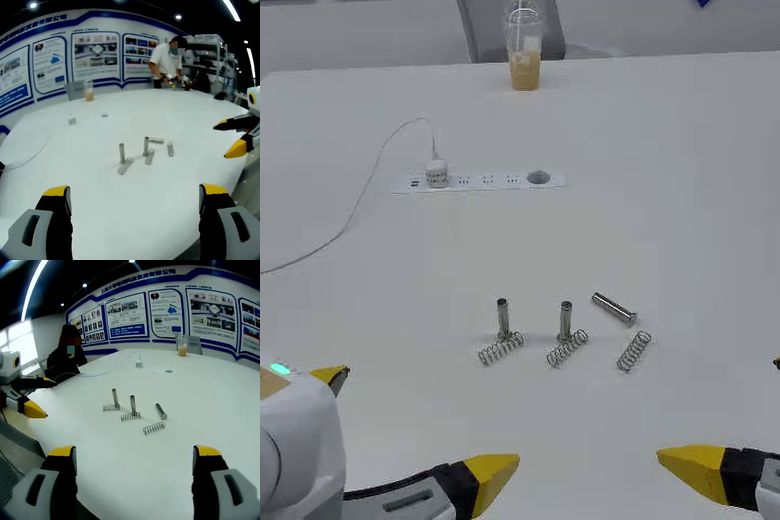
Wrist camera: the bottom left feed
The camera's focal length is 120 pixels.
Out of the pins near [132, 403] and the surface at [85, 330], the one further from the camera is the surface at [85, 330].
The surface at [161, 322] and the surface at [127, 376] differ in depth, and the closer of them is the surface at [127, 376].
Along the optical axis, the surface at [99, 317] is offset behind the surface at [120, 312] by 0.37 m.
The camera's distance to the surface at [129, 383] comes out to 0.48 m.
Along the camera's viewing axis, the surface at [187, 400] is 0.33 m out.
